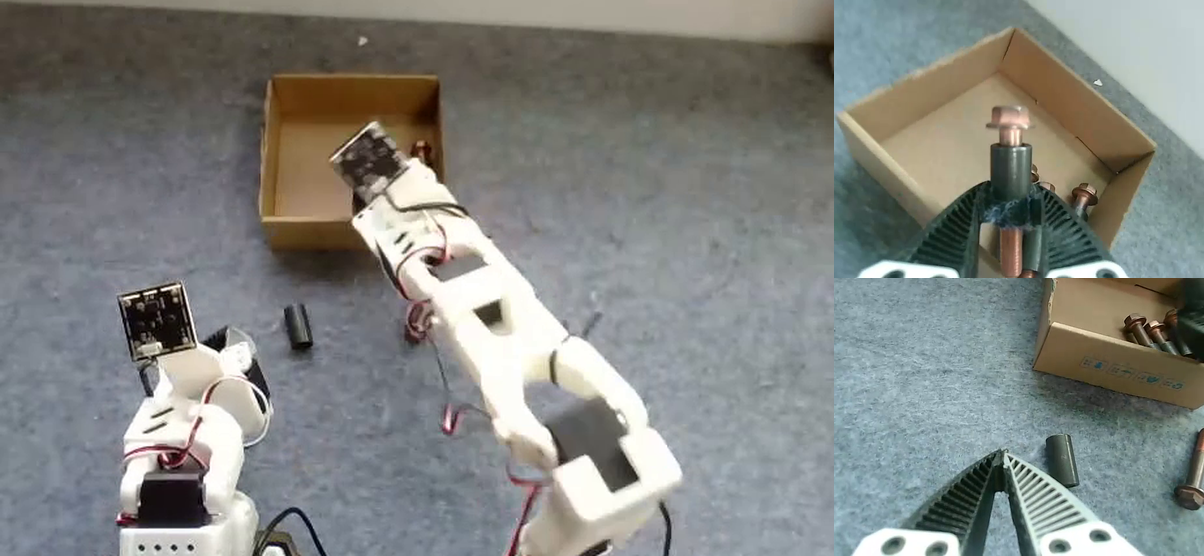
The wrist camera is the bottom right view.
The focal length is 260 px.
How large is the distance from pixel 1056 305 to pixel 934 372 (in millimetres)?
133

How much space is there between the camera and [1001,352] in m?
0.222

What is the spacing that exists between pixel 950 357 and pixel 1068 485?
133 millimetres

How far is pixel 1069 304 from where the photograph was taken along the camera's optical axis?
0.839 feet

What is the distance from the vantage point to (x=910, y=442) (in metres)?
0.176

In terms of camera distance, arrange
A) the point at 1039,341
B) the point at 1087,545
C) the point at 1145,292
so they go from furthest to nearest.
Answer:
the point at 1145,292
the point at 1039,341
the point at 1087,545

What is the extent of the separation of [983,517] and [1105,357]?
14.3cm

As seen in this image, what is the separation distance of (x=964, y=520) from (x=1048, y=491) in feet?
0.108

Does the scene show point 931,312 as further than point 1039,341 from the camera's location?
Yes

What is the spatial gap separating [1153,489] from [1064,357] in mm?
116

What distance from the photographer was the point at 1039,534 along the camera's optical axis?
0.081 metres

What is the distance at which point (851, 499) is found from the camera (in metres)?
0.155

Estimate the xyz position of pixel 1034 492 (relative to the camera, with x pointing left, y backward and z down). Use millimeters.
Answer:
(-6, -100, 29)

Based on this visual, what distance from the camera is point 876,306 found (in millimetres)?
220

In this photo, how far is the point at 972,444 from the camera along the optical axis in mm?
182

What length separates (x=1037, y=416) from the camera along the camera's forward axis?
20.1 centimetres

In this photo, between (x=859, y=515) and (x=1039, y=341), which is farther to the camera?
(x=1039, y=341)

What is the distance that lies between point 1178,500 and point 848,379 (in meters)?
0.252

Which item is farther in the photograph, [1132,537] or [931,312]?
[931,312]

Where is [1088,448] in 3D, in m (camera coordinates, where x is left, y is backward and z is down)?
(-0.052, -0.196, 0.023)

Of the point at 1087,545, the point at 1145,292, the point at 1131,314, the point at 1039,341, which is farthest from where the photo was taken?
the point at 1145,292

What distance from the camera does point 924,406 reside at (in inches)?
7.42

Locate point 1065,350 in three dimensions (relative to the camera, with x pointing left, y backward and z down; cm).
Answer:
(-3.4, -18.9, -4.8)
